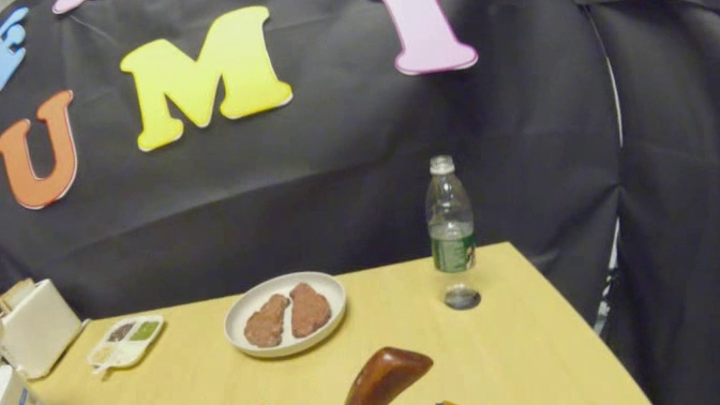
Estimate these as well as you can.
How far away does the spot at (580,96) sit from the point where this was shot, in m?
0.65
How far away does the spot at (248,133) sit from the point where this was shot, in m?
0.65
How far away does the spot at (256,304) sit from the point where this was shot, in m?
0.54
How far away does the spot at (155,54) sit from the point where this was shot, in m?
0.61
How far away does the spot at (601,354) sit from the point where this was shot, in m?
0.28
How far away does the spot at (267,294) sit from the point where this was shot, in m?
0.56
